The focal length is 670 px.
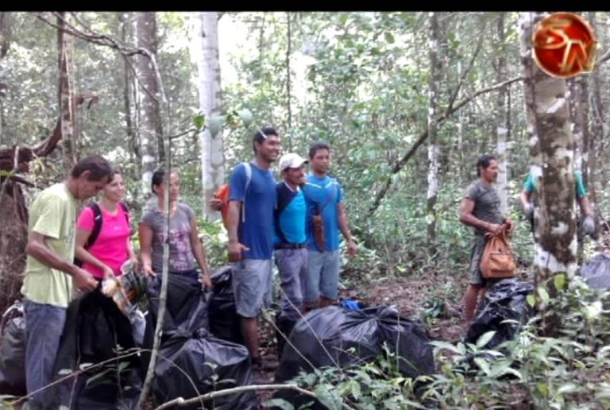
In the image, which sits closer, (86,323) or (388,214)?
(86,323)

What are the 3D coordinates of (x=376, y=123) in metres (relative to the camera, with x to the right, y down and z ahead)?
(1.11, -1.26, 10.31)

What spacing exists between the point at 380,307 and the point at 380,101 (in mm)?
5469

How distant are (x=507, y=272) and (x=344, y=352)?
6.85ft

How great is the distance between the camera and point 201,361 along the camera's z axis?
3781 millimetres

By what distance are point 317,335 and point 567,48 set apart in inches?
82.2

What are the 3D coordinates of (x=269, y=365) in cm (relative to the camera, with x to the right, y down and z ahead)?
(-26, 119, 493)

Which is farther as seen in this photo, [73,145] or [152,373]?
[73,145]

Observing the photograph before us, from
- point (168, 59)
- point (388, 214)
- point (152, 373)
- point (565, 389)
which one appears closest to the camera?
point (565, 389)

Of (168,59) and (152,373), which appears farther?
(168,59)

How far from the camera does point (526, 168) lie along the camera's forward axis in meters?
14.0

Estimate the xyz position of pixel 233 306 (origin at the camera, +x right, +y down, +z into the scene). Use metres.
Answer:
(-0.54, 0.76, 5.02)

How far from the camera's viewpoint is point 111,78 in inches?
686

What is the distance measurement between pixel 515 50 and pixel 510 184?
2.81m

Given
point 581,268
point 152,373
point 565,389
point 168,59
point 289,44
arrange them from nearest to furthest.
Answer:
point 565,389
point 152,373
point 581,268
point 289,44
point 168,59

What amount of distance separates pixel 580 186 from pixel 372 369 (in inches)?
129

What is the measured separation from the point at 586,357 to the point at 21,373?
10.9 feet

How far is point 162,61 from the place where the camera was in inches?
653

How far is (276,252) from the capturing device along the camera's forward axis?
202 inches

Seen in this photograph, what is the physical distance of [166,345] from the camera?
3.97 metres

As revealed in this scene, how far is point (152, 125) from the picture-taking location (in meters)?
9.48

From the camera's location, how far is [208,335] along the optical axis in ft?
13.3

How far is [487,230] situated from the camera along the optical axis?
17.6 ft
